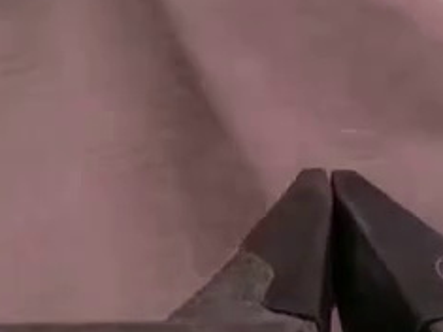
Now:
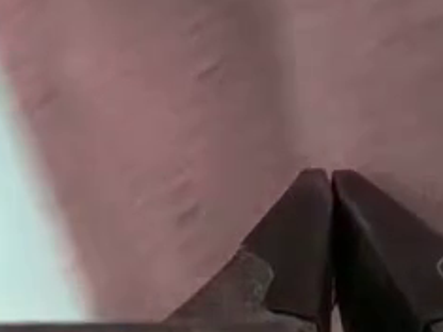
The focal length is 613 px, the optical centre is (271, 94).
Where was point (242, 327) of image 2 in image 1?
on the gripper
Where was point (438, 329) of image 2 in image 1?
on the gripper
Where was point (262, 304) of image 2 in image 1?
on the gripper
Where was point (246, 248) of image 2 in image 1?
on the gripper
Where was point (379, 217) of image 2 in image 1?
on the gripper
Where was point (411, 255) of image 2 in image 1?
on the gripper
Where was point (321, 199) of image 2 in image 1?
on the gripper
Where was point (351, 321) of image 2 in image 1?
on the gripper
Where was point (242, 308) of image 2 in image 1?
on the gripper
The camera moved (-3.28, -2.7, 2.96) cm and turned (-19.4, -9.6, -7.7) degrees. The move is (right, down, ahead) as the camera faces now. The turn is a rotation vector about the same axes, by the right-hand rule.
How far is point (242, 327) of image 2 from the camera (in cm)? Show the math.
In image 1: it moves with the camera, so can't triangulate
Depth by eye ≈ 3.7 cm
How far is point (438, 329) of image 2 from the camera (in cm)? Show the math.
In image 1: it moves with the camera, so can't triangulate
Depth by eye ≈ 5.7 cm
